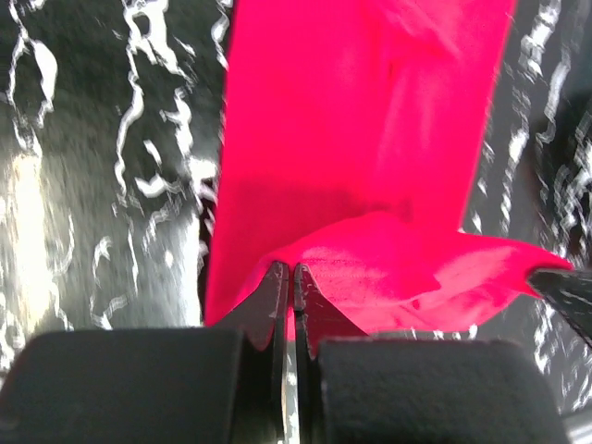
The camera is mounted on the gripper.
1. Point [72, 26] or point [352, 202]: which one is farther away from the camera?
point [352, 202]
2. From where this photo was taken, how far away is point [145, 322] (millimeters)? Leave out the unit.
237
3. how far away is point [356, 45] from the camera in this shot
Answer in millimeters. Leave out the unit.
240
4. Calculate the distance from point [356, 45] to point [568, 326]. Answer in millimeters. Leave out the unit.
455
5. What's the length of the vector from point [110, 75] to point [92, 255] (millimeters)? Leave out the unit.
104
